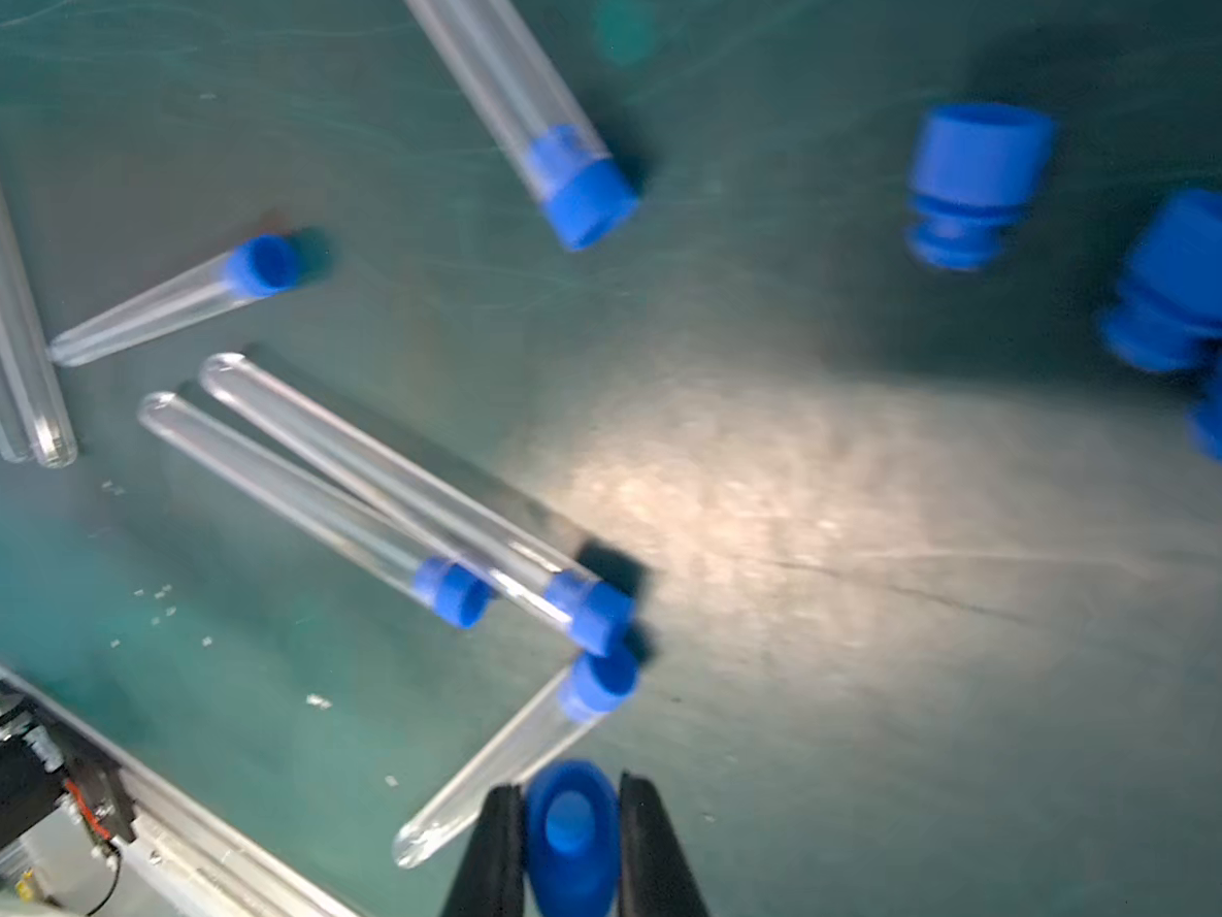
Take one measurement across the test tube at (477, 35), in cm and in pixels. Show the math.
Actual size ≈ 1.9 cm
Edge pixels: (443, 58), (514, 11)
Size in the image = √((514 - 443)² + (58 - 11)²) = 85 px
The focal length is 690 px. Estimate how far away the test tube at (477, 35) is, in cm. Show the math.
Distance from the camera = focal length × actual size / size in the image = 690 × 1.9 / 85 = 15.4 cm
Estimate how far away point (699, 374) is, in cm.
14.6
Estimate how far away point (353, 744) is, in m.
0.282
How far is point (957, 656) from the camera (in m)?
0.137
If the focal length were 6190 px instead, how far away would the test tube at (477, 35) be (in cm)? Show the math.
Distance from the camera = focal length × actual size / size in the image = 6190 × 1.9 / 85 = 138.4 cm
